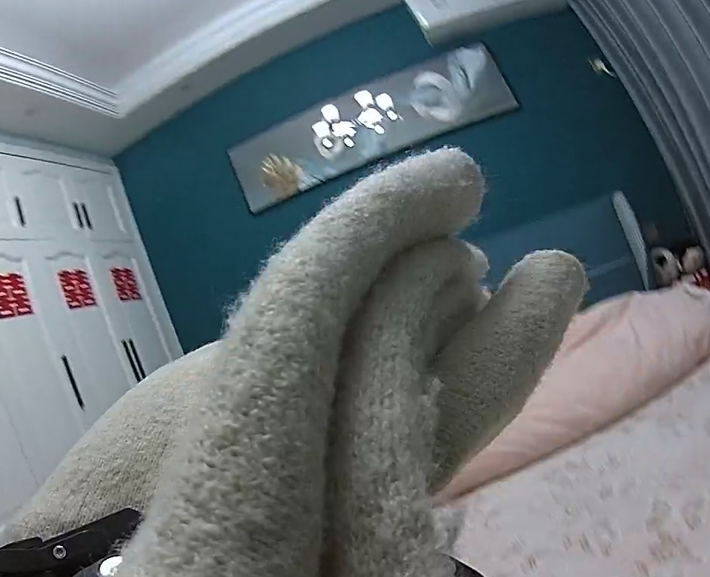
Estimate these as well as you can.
Straight-line distance, the surface at (163, 107) to the surface at (618, 413): 2.54m.
Straight-line distance, the surface at (627, 537) to the surface at (535, 560): 0.18m.
Straight-line distance, the surface at (2, 310) to the surface at (215, 25): 1.76m.
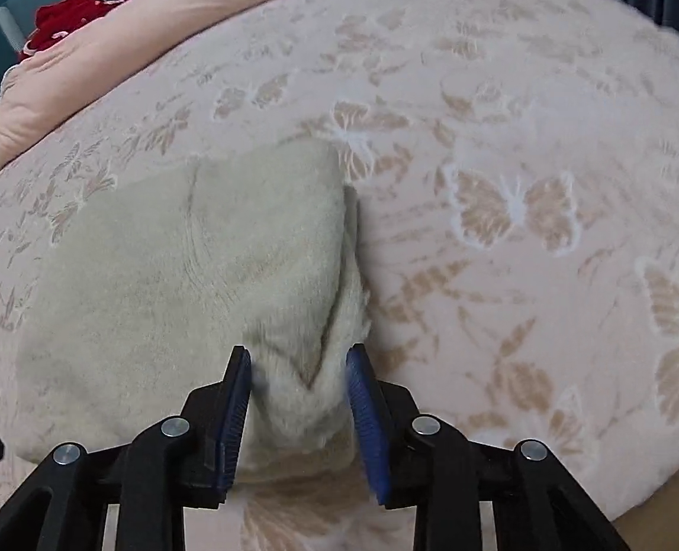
Straight-line distance, the surface at (188, 292) to the surface at (211, 355): 0.05m.
Straight-line distance, the surface at (151, 220) to the surface at (459, 197): 0.23m.
Straight-line distance, the surface at (560, 366) to the surface at (418, 28): 0.51m.
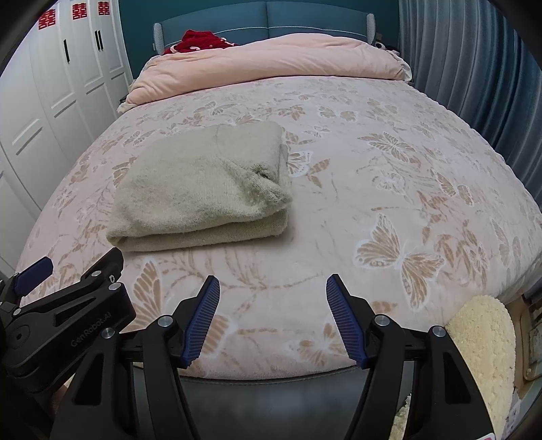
Straight-line distance, the surface at (196, 54) to the surface at (421, 167): 1.27m.
Straight-line distance, the surface at (200, 306) to the surface at (164, 204): 0.19m.
Straight-line distance, the surface at (180, 350) to the surface at (259, 295): 0.15m.
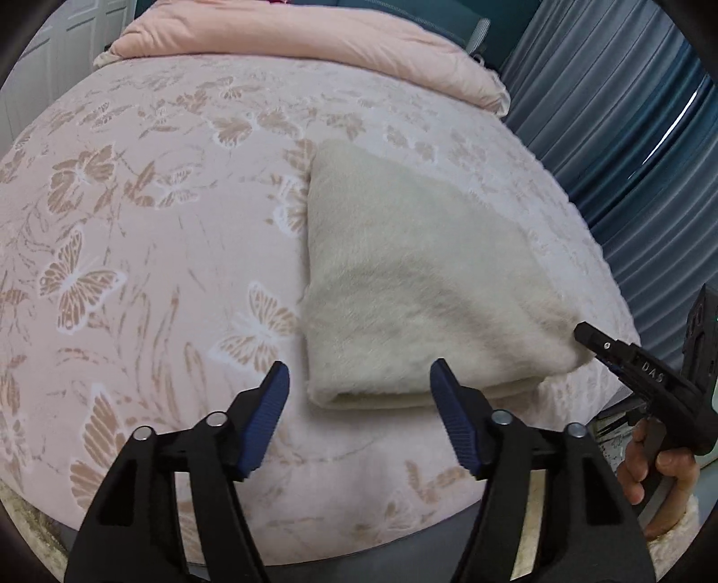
Straight-line distance, the surface at (476, 322) to the surface at (182, 310): 0.21m.
Straight-line distance, the surface at (444, 114) to the surface at (510, 295): 0.78m.
Straight-line distance, the surface at (569, 149) to the surface at (388, 511): 1.83m.
